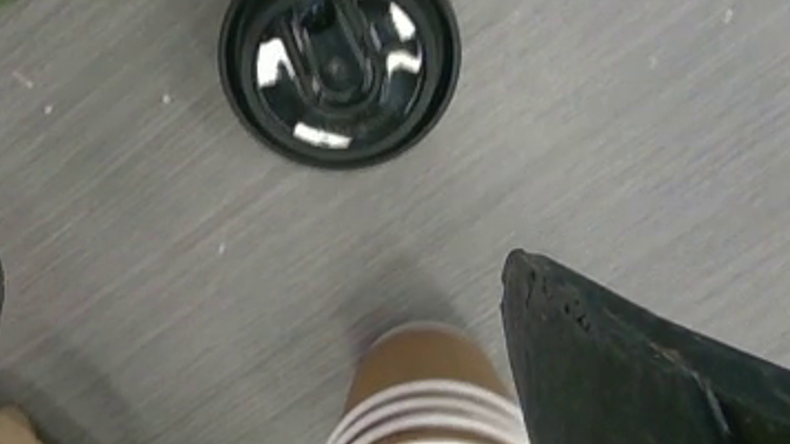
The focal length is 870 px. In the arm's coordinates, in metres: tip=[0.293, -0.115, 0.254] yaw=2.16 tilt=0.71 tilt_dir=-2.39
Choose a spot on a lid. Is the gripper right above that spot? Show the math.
Lid: pixel (338, 52)
Where the gripper would land: (319, 119)
Error right in the picture ≈ 0.006 m
Error up in the picture ≈ 0.025 m
Picture right, in the arm's axes = (cos(yaw), sin(yaw)) = (cos(2.16), sin(2.16)) = (-0.556, 0.831)
Picture up, in the arm's axes = (-sin(yaw), cos(yaw)) = (-0.831, -0.556)
Move = error right × picture right + error up × picture up = 0.006 × (-0.556, 0.831) + 0.025 × (-0.831, -0.556) = (-0.024, -0.009) m
New position = tip + move = (0.293, -0.115) + (-0.024, -0.009) = (0.269, -0.124) m
Length of the move = √((-0.024)² + (-0.009)²) = 0.026 m
Lined up (within 0.02 m)? 0.026 ≥ 0.02, so no
